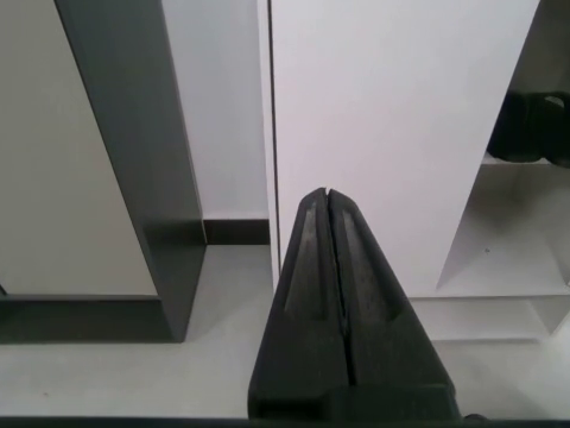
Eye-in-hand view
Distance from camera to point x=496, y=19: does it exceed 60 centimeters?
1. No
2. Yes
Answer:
1
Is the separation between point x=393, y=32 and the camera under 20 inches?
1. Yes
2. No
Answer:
1
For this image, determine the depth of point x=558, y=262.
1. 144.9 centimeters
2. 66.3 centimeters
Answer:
2
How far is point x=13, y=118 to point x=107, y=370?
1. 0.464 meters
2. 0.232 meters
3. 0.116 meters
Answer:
1
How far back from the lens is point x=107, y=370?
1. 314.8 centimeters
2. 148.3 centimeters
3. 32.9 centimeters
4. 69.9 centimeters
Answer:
4
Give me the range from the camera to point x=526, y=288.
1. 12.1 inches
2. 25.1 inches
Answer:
2
